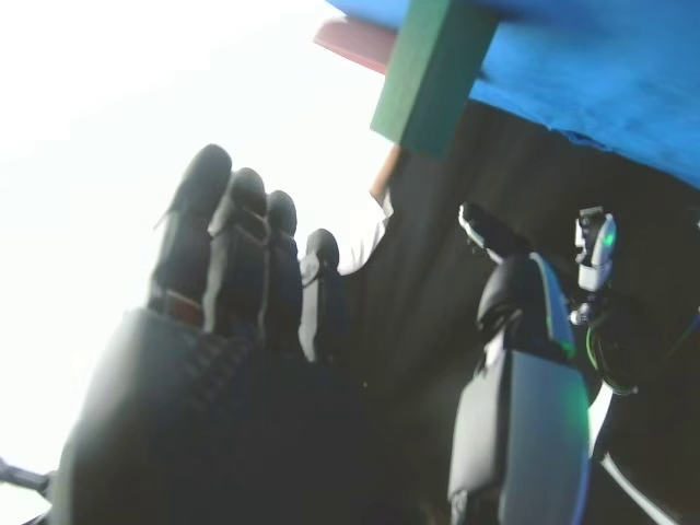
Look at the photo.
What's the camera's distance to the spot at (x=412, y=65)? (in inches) Maybe 6.4 in.
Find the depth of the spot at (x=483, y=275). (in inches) About 35.6 in from the camera.
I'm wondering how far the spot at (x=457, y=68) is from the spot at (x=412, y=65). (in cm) Around 1.9 cm, point to point.
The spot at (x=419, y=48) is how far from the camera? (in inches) The camera is 6.2 in from the spot at (x=419, y=48).
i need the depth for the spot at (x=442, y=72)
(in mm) Estimated at 157 mm.
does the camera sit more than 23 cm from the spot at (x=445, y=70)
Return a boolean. False
